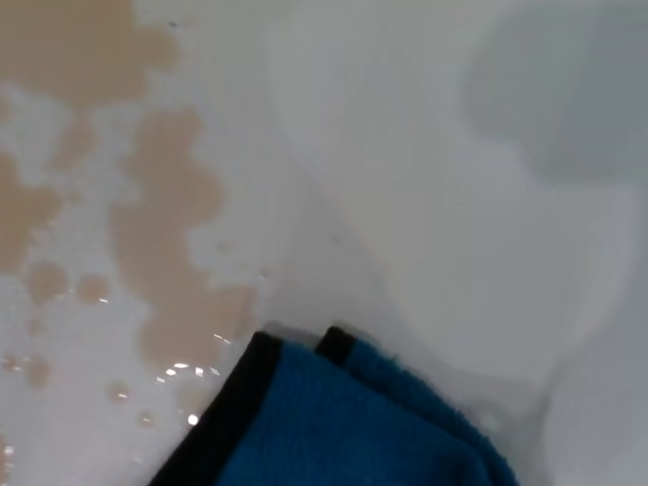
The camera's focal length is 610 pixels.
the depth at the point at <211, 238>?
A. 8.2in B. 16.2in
A
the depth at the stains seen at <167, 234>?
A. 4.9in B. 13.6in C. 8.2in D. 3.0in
C
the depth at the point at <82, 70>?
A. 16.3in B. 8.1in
B
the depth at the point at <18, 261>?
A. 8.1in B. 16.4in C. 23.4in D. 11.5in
A
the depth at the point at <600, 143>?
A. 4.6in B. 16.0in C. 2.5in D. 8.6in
D
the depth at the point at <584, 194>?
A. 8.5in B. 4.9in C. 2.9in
A
